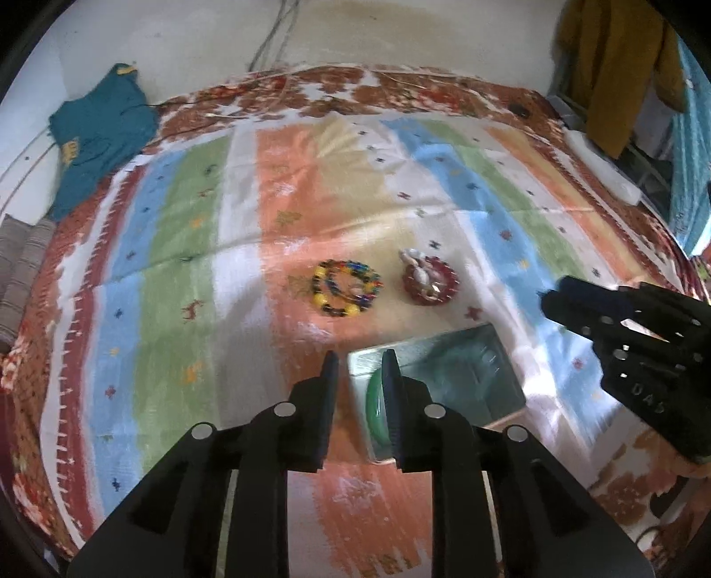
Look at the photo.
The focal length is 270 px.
1. which of the surface at (487,221) and the surface at (454,358) does the camera see from farther away
surface at (487,221)
2. the depth at the surface at (293,240), in centimetres?
34.5
3. How far away does the surface at (578,243) sit from the point where this was shot, in centimetres?
42.6
4. Estimate the real-world distance between the surface at (192,335) and the surface at (293,240). (Unit: centimetres)
17.5
5. What distance separates the surface at (192,335) from the camera, in centimetres?
26.7
6. What is the true 3D distance from the surface at (237,285) to the surface at (141,410), in centimetres?
19.4
